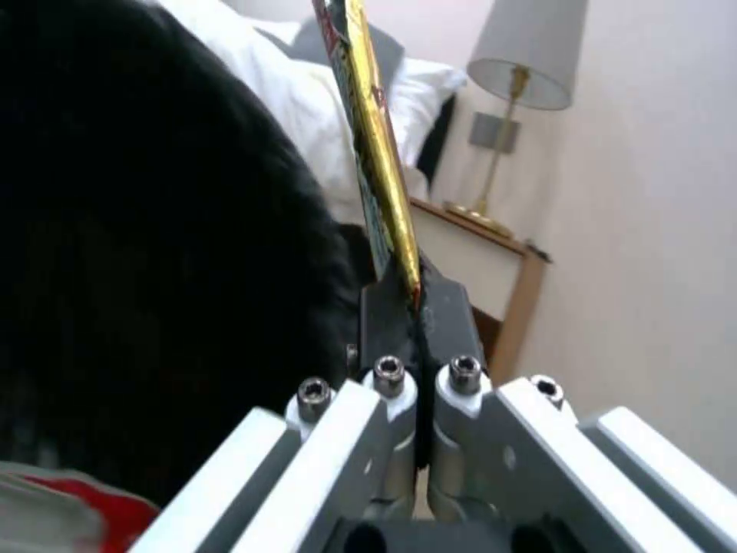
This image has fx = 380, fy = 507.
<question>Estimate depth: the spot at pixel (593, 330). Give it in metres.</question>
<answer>1.176 metres</answer>
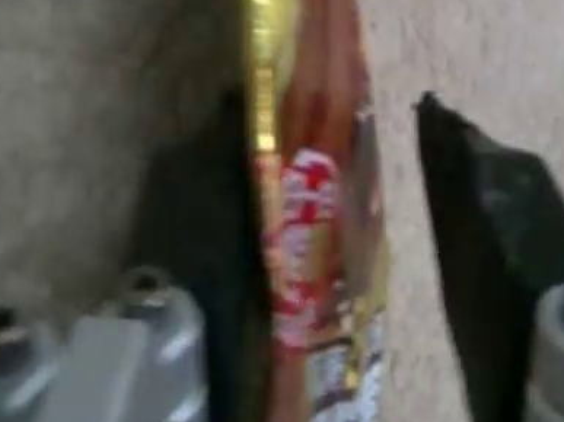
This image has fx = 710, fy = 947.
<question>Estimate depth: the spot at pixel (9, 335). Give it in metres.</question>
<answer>0.075 metres</answer>
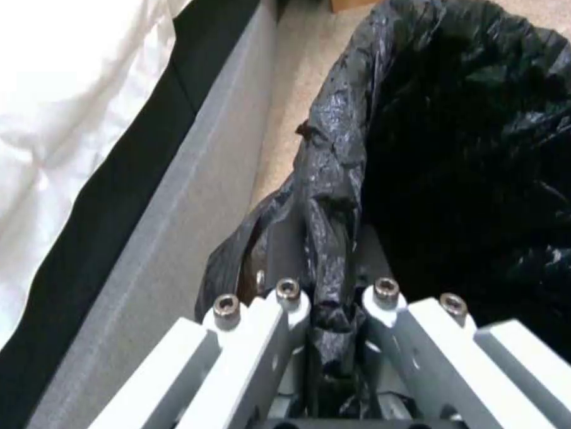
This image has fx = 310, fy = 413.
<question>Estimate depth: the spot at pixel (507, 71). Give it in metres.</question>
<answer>0.155 metres</answer>
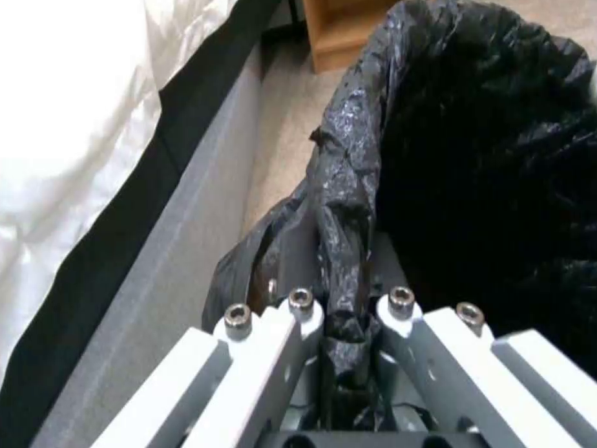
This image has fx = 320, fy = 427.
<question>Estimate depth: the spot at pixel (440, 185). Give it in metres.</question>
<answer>0.196 metres</answer>
